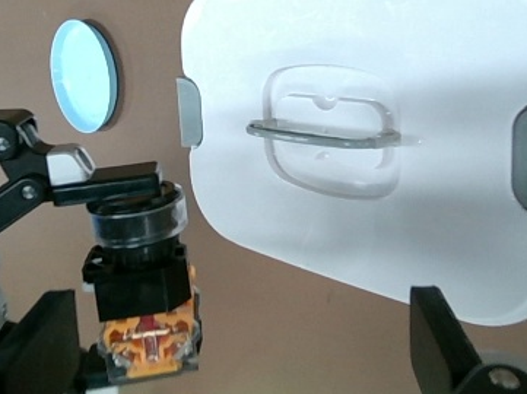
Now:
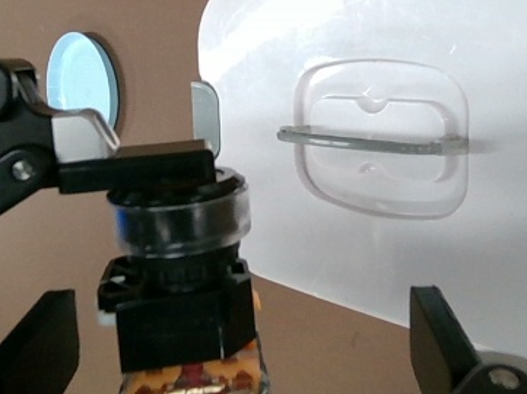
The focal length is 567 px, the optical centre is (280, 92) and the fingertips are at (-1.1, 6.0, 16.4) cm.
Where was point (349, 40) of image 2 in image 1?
[306, 47]
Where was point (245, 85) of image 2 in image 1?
[222, 82]
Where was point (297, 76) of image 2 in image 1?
[264, 76]
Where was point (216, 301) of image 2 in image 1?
[161, 275]
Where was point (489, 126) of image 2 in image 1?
[416, 124]
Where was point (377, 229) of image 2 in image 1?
[330, 207]
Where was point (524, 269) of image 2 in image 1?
[442, 240]
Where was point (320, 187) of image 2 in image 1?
[285, 170]
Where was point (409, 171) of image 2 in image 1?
[355, 159]
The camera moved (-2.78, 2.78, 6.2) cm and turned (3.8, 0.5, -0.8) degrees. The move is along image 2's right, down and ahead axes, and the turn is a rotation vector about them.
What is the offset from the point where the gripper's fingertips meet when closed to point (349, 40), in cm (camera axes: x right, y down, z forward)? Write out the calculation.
In image 1: (306, 47)
Lens distortion: small
With the camera's turn undone = (306, 47) rotated by (-3.8, -0.5, 0.8) degrees = (301, 85)
Disparity in x = 301 - 349 = -48 px
Pixels from centre = 301 - 280 = 21 px
Depth = (focal length * move right - pixels from centre * move ahead) / disparity = (567 * (-2.78) - 21 * 6.2) / (-48) = (-1576.26 - 130.2) / (-48) = -1706.46 / (-48) = 35.6 cm
Right of the camera = (x - centre x) * depth / focal length = (349 - 280) * 35.6 / 567 = 4.3 cm
Down from the camera = (y - centre y) * depth / focal length = (40 - 92) * 35.6 / 567 = -3.3 cm
From the fingertips = (right, down, depth) - fingertips = (4.3, -3.3, 35.6) - (-1.1, 6.0, 16.4) = (5.4, -9.3, 19.2) cm
Is that point where the fingertips would close? no
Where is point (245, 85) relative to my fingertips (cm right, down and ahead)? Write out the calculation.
In image 1: (222, 82)
Lens distortion: small
With the camera's turn undone = (222, 82) rotated by (-3.8, -0.5, 0.8) degrees = (217, 119)
Disparity in y = 119 - 85 = 34 px
Pixels from centre = 119 - 92 = 27 px
Depth = (focal length * move down - pixels from centre * move ahead) / disparity = (567 * 2.78 - 27 * 6.2) / 34 = (1576.26 - 167.4) / 34 = 1408.86 / 34 = 41.4 cm
Right of the camera = (x - centre x) * depth / focal length = (245 - 280) * 41.4 / 567 = -2.6 cm
Down from the camera = (y - centre y) * depth / focal length = (85 - 92) * 41.4 / 567 = -0.5 cm
From the fingertips = (right, down, depth) - fingertips = (-2.6, -0.5, 41.4) - (-1.1, 6.0, 16.4) = (-1.5, -6.5, 25.0) cm
Is that point where the fingertips would close? no
